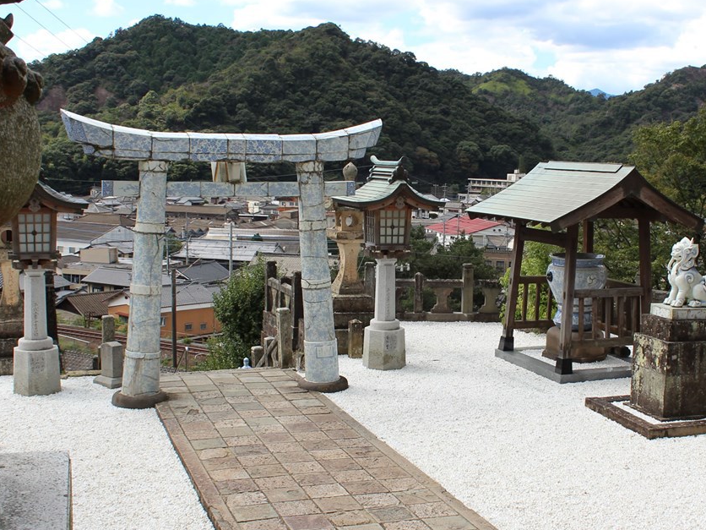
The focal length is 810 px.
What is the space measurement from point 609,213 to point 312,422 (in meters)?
5.22

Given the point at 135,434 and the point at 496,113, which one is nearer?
the point at 135,434

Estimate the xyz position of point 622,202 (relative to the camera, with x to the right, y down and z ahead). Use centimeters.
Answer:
(386, -90, 1141)

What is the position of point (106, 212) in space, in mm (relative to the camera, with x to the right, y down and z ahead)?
(-16306, -3508, 55072)

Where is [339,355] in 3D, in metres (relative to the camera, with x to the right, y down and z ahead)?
(-0.21, 1.41, 12.85)

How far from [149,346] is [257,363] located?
7488 mm

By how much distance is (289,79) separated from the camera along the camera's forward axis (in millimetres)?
40532

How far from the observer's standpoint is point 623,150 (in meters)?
39.1

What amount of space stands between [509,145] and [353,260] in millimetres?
33666

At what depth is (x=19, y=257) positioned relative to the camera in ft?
34.4

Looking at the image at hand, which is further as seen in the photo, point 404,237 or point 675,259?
point 404,237

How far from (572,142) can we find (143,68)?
2524 centimetres

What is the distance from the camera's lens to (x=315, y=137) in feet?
32.4

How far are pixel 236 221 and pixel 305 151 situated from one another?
47.0m

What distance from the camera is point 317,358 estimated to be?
33.9ft

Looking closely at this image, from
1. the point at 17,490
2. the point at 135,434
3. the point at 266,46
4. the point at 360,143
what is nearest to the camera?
the point at 17,490

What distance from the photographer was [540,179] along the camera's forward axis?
40.4ft

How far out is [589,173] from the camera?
11457 mm

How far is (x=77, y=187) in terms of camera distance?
153ft

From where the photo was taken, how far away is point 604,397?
9723 millimetres

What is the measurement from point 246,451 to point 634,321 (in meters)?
6.30

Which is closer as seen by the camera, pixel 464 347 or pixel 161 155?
pixel 161 155

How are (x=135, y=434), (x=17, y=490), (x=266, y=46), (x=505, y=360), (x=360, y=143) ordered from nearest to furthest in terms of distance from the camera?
(x=17, y=490), (x=135, y=434), (x=360, y=143), (x=505, y=360), (x=266, y=46)
